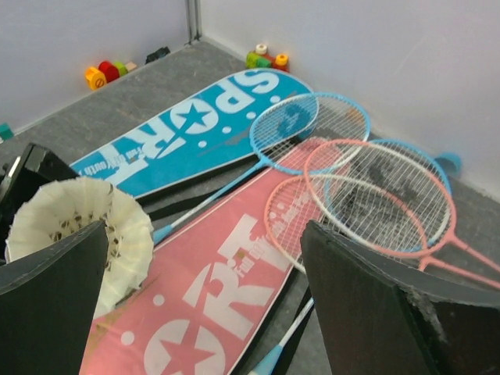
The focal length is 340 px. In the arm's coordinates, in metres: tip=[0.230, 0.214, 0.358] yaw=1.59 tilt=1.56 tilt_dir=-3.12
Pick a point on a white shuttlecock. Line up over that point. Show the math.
White shuttlecock: pixel (74, 202)
Going straight down, the gripper lands at: (218, 373)
Gap right in the image ≈ -0.064 m
Gap up in the image ≈ 0.017 m
Image right, in the arm's axes = (cos(yaw), sin(yaw)) = (cos(1.59), sin(1.59)) = (-0.019, 1.000)
Image up, in the arm's axes = (-sin(yaw), cos(yaw)) = (-1.000, -0.019)
Move = gap right × image right + gap up × image up = -0.064 × (-0.019, 1.000) + 0.017 × (-1.000, -0.019) = (-0.016, -0.064) m
Target = tip + move = (0.230, 0.214) + (-0.016, -0.064) = (0.214, 0.150) m
Length of the move = √((-0.016)² + (-0.064)²) = 0.066 m
Already lined up (within 0.02 m)? 0.066 ≥ 0.02, so no
